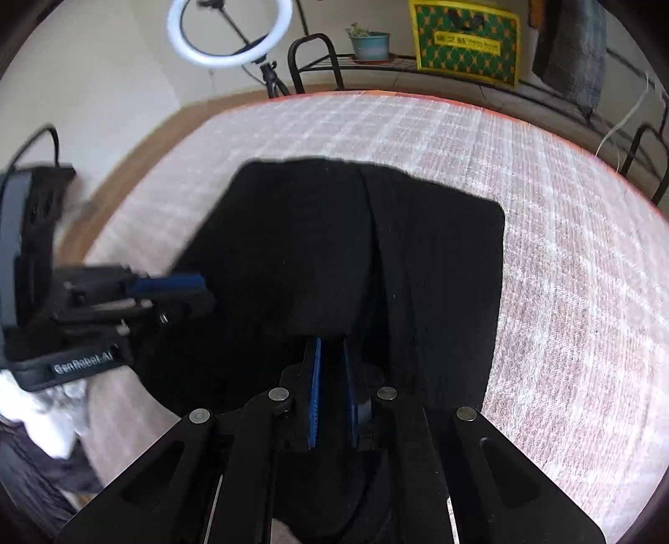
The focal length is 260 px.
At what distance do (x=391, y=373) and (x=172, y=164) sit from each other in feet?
1.714

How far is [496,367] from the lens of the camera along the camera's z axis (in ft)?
0.408

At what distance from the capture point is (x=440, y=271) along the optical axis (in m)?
0.117

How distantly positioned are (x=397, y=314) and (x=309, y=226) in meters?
0.066

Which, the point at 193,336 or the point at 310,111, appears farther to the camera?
the point at 310,111

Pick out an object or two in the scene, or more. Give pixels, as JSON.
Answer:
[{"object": "potted plant", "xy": [368, 42]}, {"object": "ring light", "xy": [230, 33]}]

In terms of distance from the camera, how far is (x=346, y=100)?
1.106 ft

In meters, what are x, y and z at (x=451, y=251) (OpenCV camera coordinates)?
(0.062, -0.014, 0.121)

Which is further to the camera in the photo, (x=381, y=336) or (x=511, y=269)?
(x=511, y=269)

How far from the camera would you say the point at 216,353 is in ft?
0.461

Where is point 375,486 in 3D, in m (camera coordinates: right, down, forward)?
(0.020, 0.093, 0.087)

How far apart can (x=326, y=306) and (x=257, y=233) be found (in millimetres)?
69

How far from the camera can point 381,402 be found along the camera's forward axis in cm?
7.1

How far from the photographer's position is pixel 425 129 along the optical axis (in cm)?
25.3

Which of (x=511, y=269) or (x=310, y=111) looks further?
(x=310, y=111)

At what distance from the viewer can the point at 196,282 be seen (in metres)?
0.147

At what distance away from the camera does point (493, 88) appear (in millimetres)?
494

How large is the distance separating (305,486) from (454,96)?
4.050 ft
